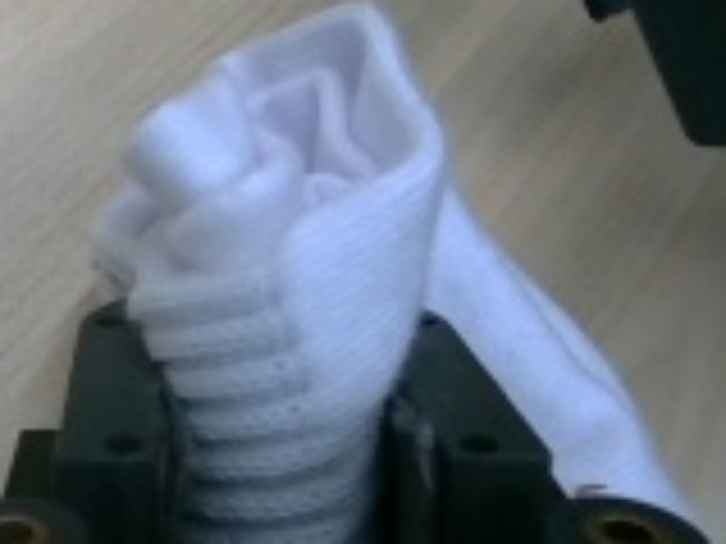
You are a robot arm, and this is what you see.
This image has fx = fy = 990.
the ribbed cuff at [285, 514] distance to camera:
88 mm
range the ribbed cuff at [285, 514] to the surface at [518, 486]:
22 mm
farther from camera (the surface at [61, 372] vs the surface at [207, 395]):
the surface at [61, 372]
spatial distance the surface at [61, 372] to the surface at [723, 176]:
143 mm
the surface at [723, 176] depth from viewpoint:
213 mm
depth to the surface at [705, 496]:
176 mm
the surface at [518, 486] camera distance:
77 mm
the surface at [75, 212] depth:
136 mm
